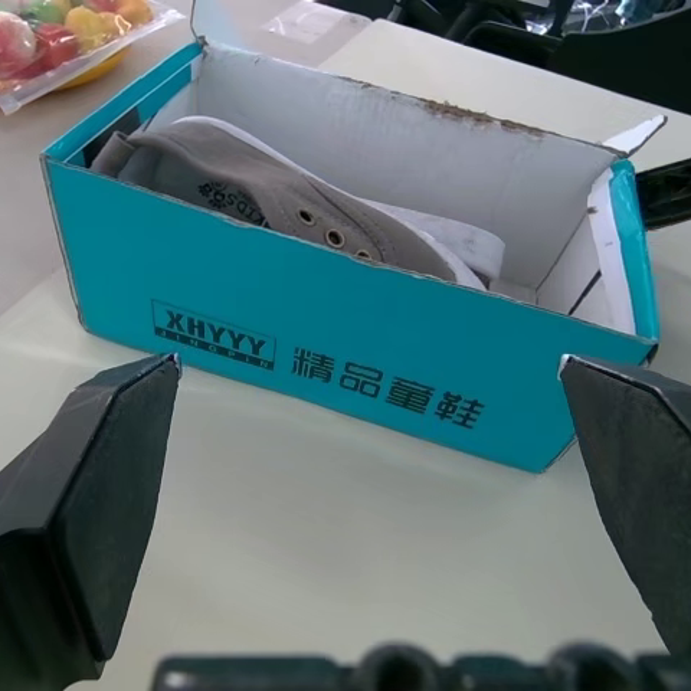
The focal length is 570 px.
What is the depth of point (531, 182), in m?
0.296
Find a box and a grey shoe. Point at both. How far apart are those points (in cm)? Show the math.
Box: pixel (451, 366), depth ≈ 22.0 cm
Grey shoe: pixel (196, 161), depth ≈ 23.8 cm
Difference in the image plane ≈ 13.4 cm
Depth difference = 23.8 − 22.0 = 1.8 cm
Straight-line distance = √(difference in the image plane² + depth difference²) = √(13.4² + 1.8²) = 13.5 cm
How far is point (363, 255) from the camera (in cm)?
23.8
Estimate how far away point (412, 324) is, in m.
0.211
